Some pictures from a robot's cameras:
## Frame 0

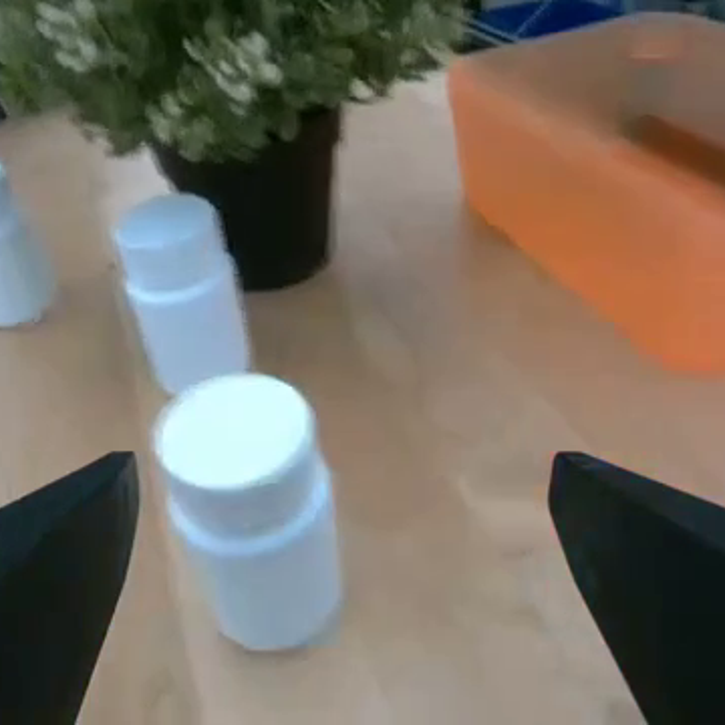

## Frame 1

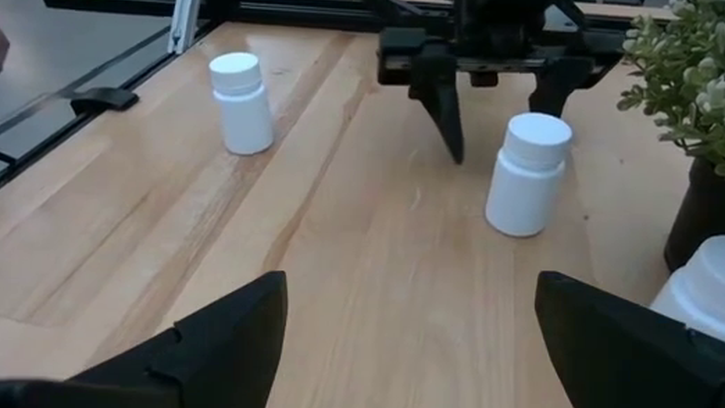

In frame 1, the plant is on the right.
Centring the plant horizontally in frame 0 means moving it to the right.
